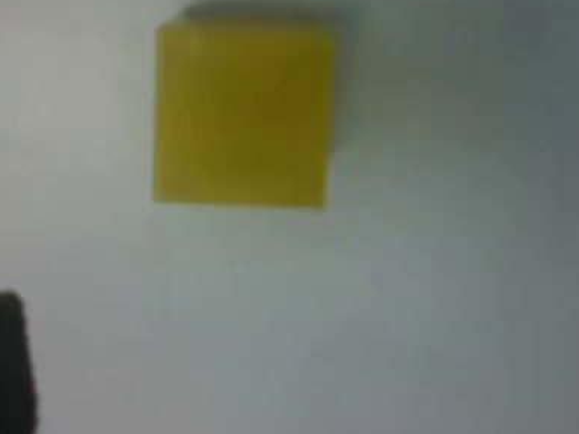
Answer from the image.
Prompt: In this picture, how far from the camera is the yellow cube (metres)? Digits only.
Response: 0.208

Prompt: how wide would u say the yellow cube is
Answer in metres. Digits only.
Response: 0.040

